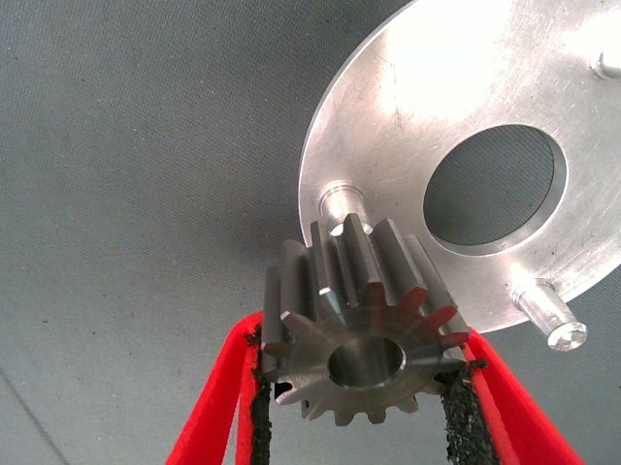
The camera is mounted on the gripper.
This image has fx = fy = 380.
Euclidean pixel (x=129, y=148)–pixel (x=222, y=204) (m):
0.035
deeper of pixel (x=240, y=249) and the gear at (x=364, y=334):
pixel (x=240, y=249)
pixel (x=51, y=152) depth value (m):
0.120
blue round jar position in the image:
Not in the image
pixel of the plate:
(x=437, y=68)
